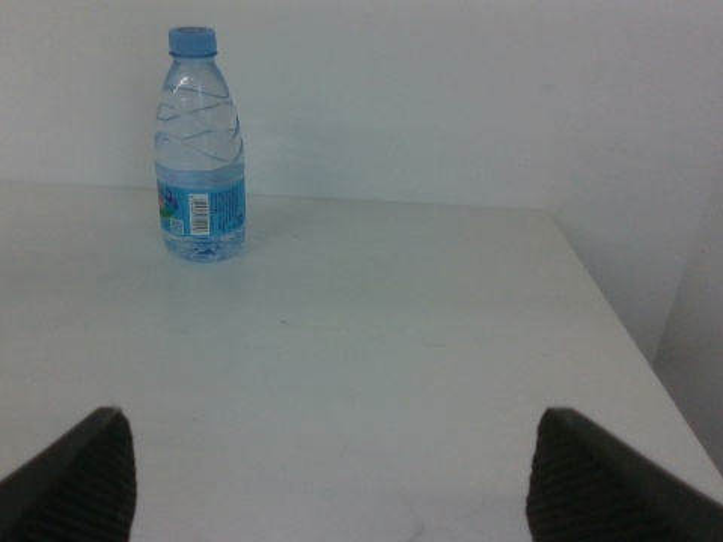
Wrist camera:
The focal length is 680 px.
lateral offset of the bottle at (x=199, y=148) from the gripper fingers?
left 8.0 centimetres
distance from camera to the bottle at (x=199, y=148)?
48.3 centimetres
